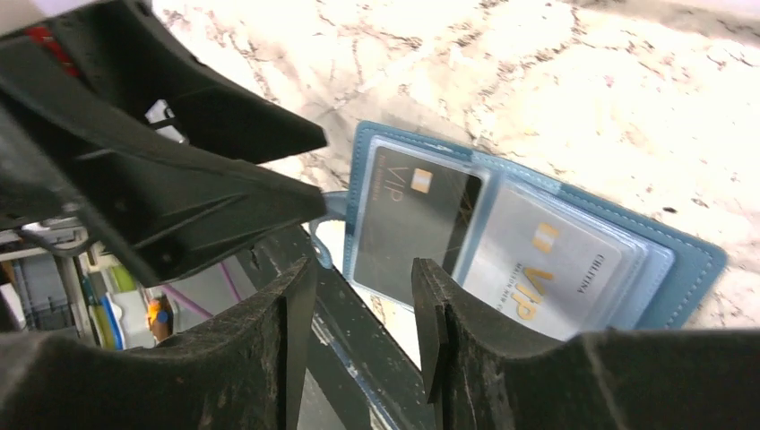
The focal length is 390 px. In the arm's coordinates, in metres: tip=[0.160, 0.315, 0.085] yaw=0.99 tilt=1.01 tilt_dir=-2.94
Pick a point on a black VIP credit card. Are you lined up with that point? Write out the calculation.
Black VIP credit card: at (423, 194)
Where the gripper would land if lowered straight down: (458, 237)
Gap right in the picture: about -0.016 m
Gap up in the picture: about 0.019 m
Picture right, in the arm's axes = (cos(yaw), sin(yaw)) = (cos(0.99), sin(0.99)) = (0.549, 0.836)
Picture up, in the arm's axes = (-sin(yaw), cos(yaw)) = (-0.836, 0.549)
Move = gap right * picture right + gap up * picture up = -0.016 * (0.549, 0.836) + 0.019 * (-0.836, 0.549) = (-0.025, -0.003) m
Target = tip + move = (0.160, 0.315) + (-0.025, -0.003) = (0.135, 0.312) m
Distance to move = sqrt((-0.025)^2 + (-0.003)^2) = 0.025 m
Lined up (within 0.02 m)? 0.025 >= 0.02, so no
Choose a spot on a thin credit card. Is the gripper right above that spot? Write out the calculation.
Thin credit card: at (547, 263)
Where the gripper would land if lowered straight down: (458, 237)
Gap right in the picture: about 0.044 m
Gap up in the picture: about -0.003 m
Picture right, in the arm's axes = (cos(yaw), sin(yaw)) = (cos(0.99), sin(0.99)) = (0.549, 0.836)
Picture up, in the arm's axes = (-sin(yaw), cos(yaw)) = (-0.836, 0.549)
Move = gap right * picture right + gap up * picture up = 0.044 * (0.549, 0.836) + (-0.003) * (-0.836, 0.549) = (0.027, 0.035) m
Target = tip + move = (0.160, 0.315) + (0.027, 0.035) = (0.187, 0.350) m
Distance to move = sqrt(0.027^2 + 0.035^2) = 0.044 m
Lined up (within 0.02 m)? 0.044 >= 0.02, so no
